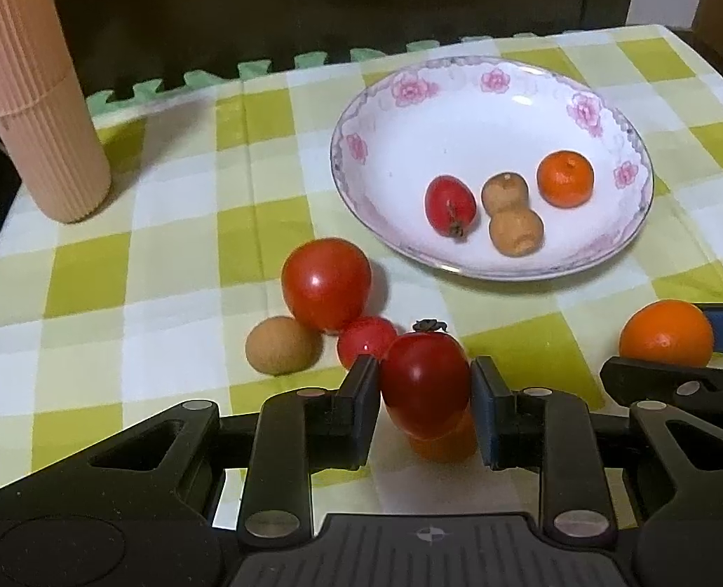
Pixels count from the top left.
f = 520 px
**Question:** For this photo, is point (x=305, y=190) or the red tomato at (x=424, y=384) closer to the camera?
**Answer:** The red tomato at (x=424, y=384) is closer to the camera.

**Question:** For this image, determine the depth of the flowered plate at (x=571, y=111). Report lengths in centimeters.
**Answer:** About 30.8 centimetres.

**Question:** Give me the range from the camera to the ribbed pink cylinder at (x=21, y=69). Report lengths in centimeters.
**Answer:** 21.2 centimetres from the camera.

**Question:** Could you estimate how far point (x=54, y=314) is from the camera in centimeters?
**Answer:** Somewhere near 26.6 centimetres.

